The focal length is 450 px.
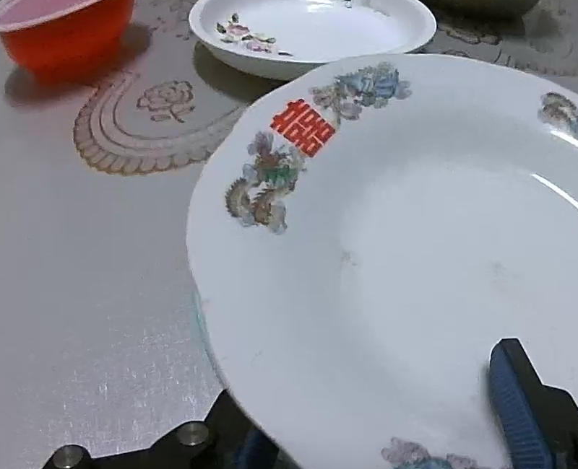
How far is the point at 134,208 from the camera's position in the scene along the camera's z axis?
18.2 centimetres

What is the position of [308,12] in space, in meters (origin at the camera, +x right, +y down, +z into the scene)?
(0.007, -0.160, 0.294)

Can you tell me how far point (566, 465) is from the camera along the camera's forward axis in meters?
0.060

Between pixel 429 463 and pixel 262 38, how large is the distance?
259 millimetres

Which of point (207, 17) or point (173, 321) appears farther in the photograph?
point (207, 17)

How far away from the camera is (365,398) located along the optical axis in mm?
99

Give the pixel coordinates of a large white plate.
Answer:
(435, 246)

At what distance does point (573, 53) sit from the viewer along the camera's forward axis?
291 millimetres

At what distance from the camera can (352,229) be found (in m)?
0.148

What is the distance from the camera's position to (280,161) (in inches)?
5.58

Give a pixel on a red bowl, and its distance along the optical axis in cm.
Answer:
(65, 14), 20.7 cm

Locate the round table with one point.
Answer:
[1, 268]

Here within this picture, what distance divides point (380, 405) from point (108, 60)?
273 mm

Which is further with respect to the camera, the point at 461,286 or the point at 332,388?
the point at 461,286

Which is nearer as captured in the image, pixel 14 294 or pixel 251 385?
pixel 251 385

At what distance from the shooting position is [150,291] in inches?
6.15

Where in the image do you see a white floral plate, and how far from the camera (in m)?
(319, 22), 0.285 m

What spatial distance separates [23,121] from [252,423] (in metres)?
0.238

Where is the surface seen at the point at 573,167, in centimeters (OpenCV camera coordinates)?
(12.1, -2.9, 16.1)

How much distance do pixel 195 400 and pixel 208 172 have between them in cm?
6.9

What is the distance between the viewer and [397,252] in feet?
0.480
